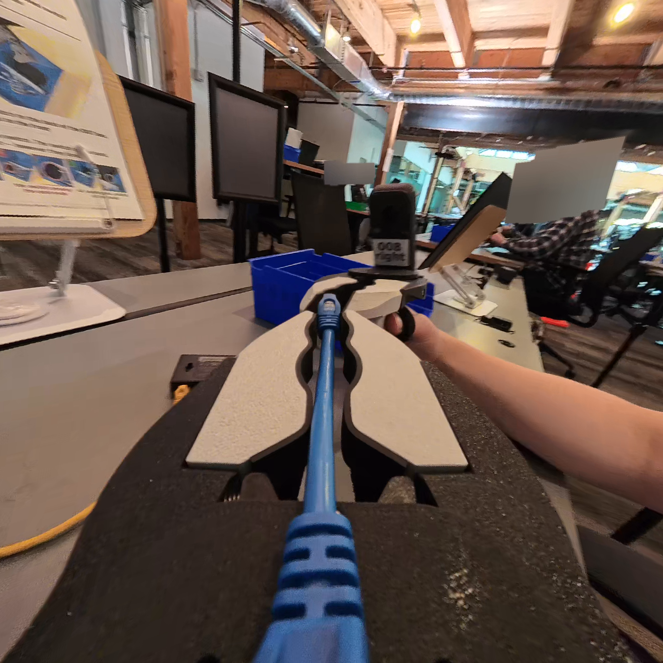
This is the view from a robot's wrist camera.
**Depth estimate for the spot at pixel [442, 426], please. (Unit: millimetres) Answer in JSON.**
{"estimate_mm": 73}

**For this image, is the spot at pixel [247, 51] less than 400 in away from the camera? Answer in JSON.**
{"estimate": true}

